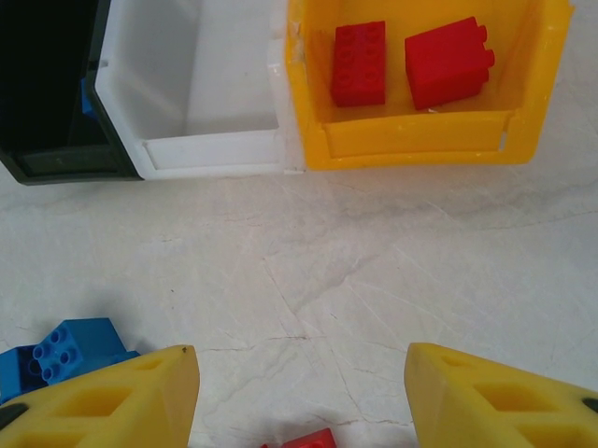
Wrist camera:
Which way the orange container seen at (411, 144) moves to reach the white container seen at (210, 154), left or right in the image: left.
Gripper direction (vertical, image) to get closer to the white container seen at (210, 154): up.
